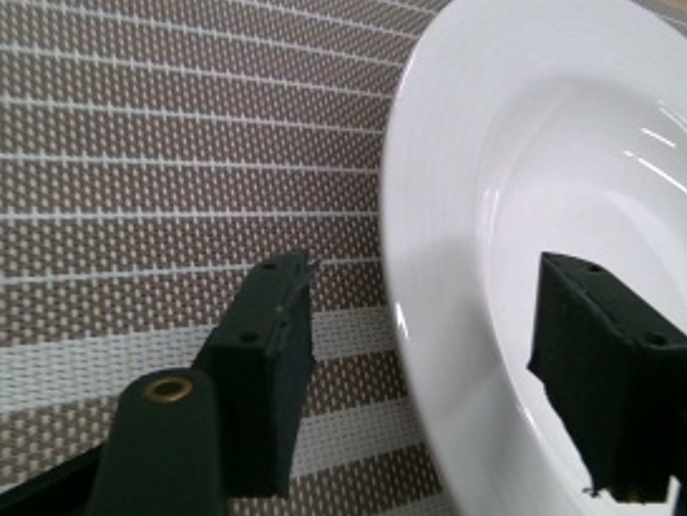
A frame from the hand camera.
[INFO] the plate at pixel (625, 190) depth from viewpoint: 0.181m
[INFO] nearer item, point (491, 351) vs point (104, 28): point (491, 351)
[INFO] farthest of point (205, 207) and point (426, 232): point (205, 207)
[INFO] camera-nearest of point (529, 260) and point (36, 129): point (36, 129)
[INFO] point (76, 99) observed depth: 0.119m
